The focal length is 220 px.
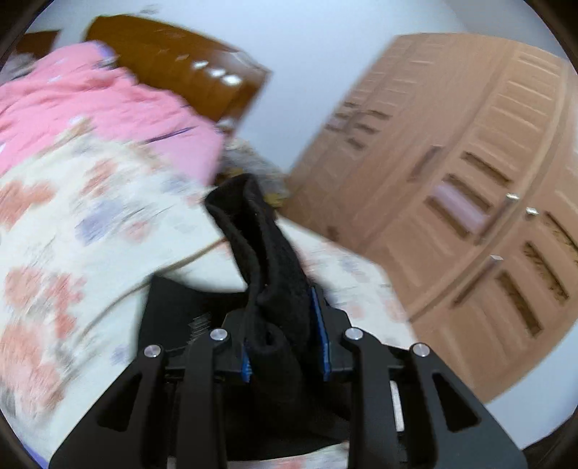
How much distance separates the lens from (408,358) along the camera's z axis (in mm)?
62

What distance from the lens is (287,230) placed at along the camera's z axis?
1.978 ft

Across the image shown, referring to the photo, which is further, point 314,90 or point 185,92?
point 314,90

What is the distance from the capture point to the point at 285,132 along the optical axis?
173.3 cm

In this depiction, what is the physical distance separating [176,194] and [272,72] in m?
1.537

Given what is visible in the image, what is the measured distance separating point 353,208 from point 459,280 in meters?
0.647

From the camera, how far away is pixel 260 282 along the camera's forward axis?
0.327 ft

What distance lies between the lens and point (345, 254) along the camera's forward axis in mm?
715

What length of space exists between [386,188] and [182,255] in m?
0.896

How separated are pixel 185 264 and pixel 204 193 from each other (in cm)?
22.9

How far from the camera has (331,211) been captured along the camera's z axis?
4.017ft

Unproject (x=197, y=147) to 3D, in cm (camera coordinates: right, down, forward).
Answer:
(-44.9, -45.1, 97.4)

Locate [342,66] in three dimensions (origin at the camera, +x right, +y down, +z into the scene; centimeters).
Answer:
(45.5, -142.6, 141.1)

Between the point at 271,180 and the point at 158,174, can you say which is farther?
the point at 271,180

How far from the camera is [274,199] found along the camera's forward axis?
1625 mm

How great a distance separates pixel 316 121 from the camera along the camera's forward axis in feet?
5.576

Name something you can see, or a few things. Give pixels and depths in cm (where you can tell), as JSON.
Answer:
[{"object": "brown wooden headboard", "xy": [180, 62], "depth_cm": 108.5}, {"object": "pants", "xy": [267, 260]}, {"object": "pink quilt", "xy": [100, 104]}]

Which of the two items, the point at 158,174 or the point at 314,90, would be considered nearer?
the point at 158,174
